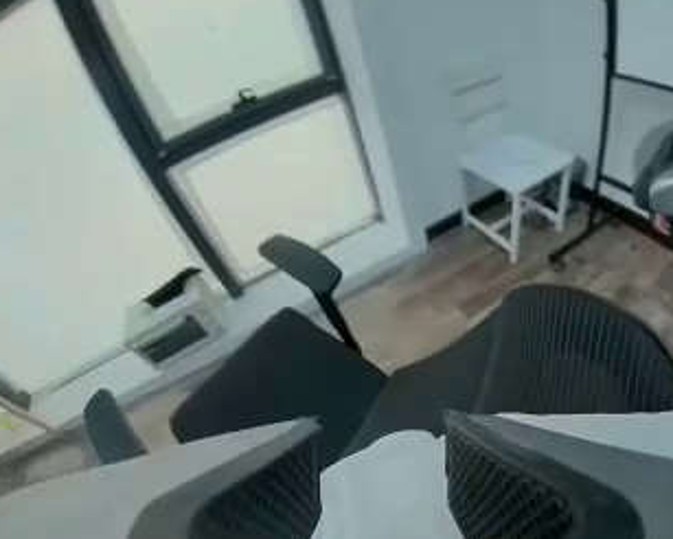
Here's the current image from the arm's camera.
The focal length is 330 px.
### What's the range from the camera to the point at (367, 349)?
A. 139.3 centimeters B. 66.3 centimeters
A

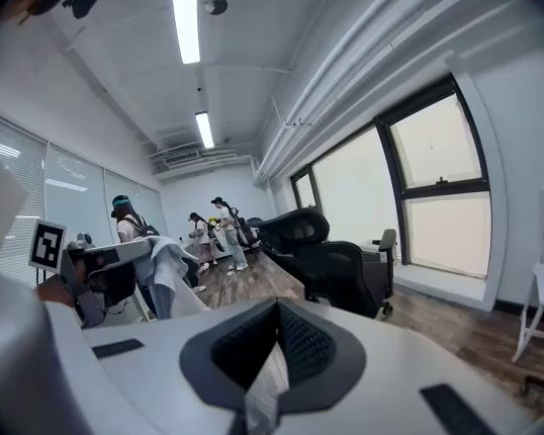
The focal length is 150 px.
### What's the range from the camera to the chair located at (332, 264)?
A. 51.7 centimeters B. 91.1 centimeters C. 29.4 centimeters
A

